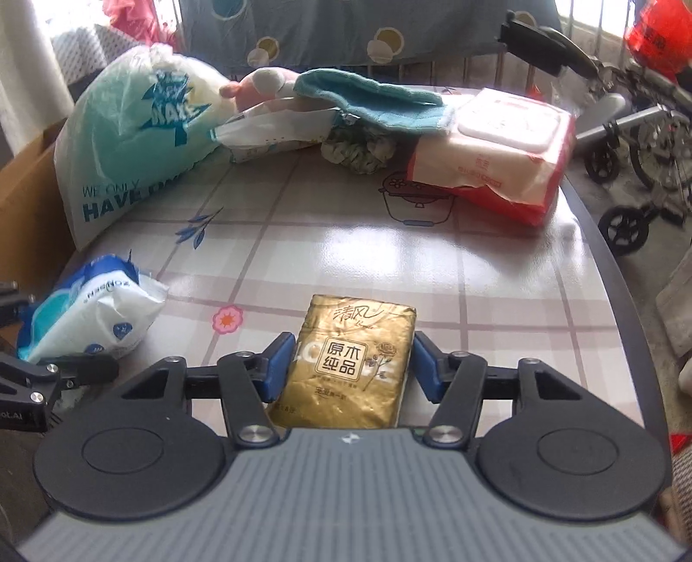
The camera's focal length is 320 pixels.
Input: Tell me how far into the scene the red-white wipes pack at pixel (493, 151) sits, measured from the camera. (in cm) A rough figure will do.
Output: 21 cm
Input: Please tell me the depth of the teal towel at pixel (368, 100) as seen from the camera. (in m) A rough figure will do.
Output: 0.26 m
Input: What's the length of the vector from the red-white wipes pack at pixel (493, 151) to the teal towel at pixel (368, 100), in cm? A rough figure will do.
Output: 12 cm
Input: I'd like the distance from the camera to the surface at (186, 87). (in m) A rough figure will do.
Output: 0.26 m
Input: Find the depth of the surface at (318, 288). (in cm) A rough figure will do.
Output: 22 cm
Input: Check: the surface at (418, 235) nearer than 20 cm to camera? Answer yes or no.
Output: no
